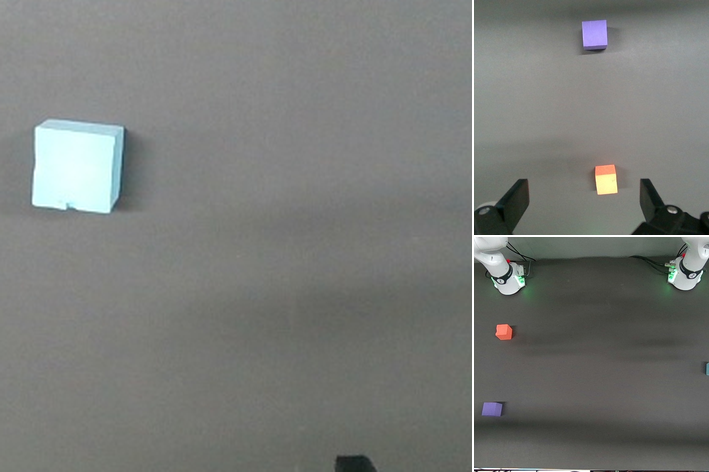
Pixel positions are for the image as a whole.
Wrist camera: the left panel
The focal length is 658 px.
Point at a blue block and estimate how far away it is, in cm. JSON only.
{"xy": [78, 166], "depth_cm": 49.6}
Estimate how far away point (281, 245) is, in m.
0.569
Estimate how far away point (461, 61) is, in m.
0.525
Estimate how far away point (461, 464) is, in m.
0.630
